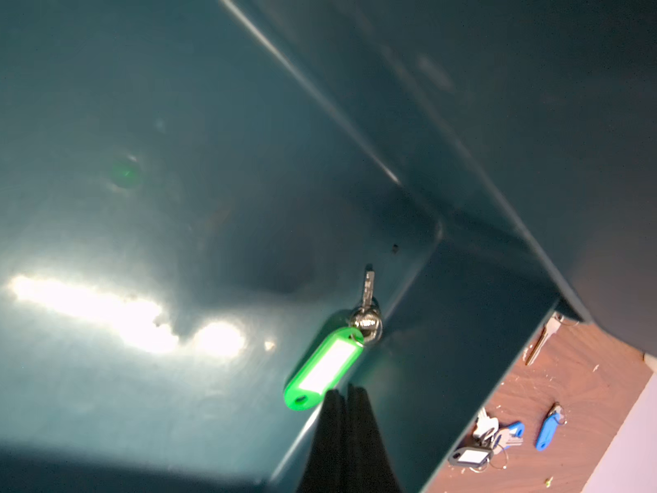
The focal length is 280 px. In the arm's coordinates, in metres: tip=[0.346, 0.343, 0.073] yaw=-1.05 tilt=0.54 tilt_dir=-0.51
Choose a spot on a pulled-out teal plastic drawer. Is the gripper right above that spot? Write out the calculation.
Pulled-out teal plastic drawer: at (99, 213)
Where the gripper would land: (286, 336)
Gap right in the picture ≈ -0.065 m
Gap up in the picture ≈ 0.060 m
Picture right, in the arm's axes = (cos(yaw), sin(yaw)) = (cos(-1.05), sin(-1.05)) = (0.498, -0.867)
Picture up, in the arm's axes = (-sin(yaw), cos(yaw)) = (0.867, 0.498)
Move = gap right · picture right + gap up · picture up = -0.065 · (0.498, -0.867) + 0.060 · (0.867, 0.498) = (0.020, 0.086) m
Target = tip + move = (0.346, 0.343) + (0.020, 0.086) = (0.366, 0.429) m
Distance to move = √(0.020² + 0.086²) = 0.088 m
Lined up (within 0.02 m)? 0.088 ≥ 0.02, so no
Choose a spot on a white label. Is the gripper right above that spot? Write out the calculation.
White label: at (323, 369)
Where the gripper would land: (286, 336)
Gap right in the picture ≈ 0.018 m
Gap up in the picture ≈ -0.019 m
Picture right, in the arm's axes = (cos(yaw), sin(yaw)) = (cos(-1.05), sin(-1.05)) = (0.498, -0.867)
Picture up, in the arm's axes = (-sin(yaw), cos(yaw)) = (0.867, 0.498)
Move = gap right · picture right + gap up · picture up = 0.018 · (0.498, -0.867) + (-0.019) · (0.867, 0.498) = (-0.008, -0.025) m
Target = tip + move = (0.346, 0.343) + (-0.008, -0.025) = (0.338, 0.318) m
Distance to move = √((-0.008)² + (-0.025)²) = 0.026 m
Lined up (within 0.02 m)? 0.026 ≥ 0.02, so no
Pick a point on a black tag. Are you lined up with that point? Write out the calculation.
Black tag: at (468, 457)
Where the gripper would land: (286, 336)
Gap right in the picture ≈ 0.168 m
Gap up in the picture ≈ -0.153 m
Picture right, in the arm's axes = (cos(yaw), sin(yaw)) = (cos(-1.05), sin(-1.05)) = (0.498, -0.867)
Picture up, in the arm's axes = (-sin(yaw), cos(yaw)) = (0.867, 0.498)
Move = gap right · picture right + gap up · picture up = 0.168 · (0.498, -0.867) + (-0.153) · (0.867, 0.498) = (-0.049, -0.222) m
Target = tip + move = (0.346, 0.343) + (-0.049, -0.222) = (0.297, 0.121) m
Distance to move = √((-0.049)² + (-0.222)²) = 0.227 m
Lined up (within 0.02 m)? 0.227 ≥ 0.02, so no
